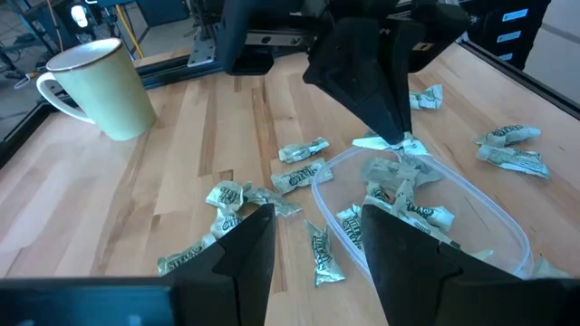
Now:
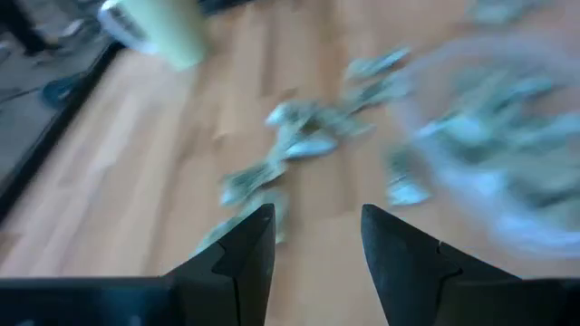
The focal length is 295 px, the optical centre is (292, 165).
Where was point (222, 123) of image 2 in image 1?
[161, 200]
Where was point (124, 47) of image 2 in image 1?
[56, 111]
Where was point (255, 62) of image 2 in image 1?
[196, 140]
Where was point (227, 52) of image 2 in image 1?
[168, 127]
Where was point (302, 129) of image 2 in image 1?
[239, 210]
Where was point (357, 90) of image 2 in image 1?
[287, 174]
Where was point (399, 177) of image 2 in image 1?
[323, 259]
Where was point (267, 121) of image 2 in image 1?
[207, 200]
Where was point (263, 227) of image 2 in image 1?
on the gripper
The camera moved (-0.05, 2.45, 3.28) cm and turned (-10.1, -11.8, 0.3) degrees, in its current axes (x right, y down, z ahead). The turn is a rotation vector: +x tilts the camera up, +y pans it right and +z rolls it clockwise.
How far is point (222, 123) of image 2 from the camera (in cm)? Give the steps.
Match in image 1: (161, 200)
Lens distortion: small
With the camera's turn undone = (161, 200) rotated by (10.1, 11.8, -0.3) degrees = (229, 148)
Parallax in y = 148 - 123 = 25 px
Pixels from centre = 148 - 165 = -17 px
Depth = (focal length × move down - pixels from centre × move ahead) / parallax = (295 × 2.45 - (-17) × 3.28) / 25 = (722.75 - (-55.76)) / 25 = 778.51 / 25 = 31.1 cm
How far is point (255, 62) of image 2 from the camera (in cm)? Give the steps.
Match in image 1: (196, 140)
Lens distortion: small
With the camera's turn undone = (196, 140) rotated by (10.1, 11.8, -0.3) degrees = (258, 89)
Parallax in y = 89 - 62 = 27 px
Pixels from centre = 89 - 165 = -76 px
Depth = (focal length × move down - pixels from centre × move ahead) / parallax = (295 × 2.45 - (-76) × 3.28) / 27 = (722.75 - (-249.28)) / 27 = 972.03 / 27 = 36.0 cm
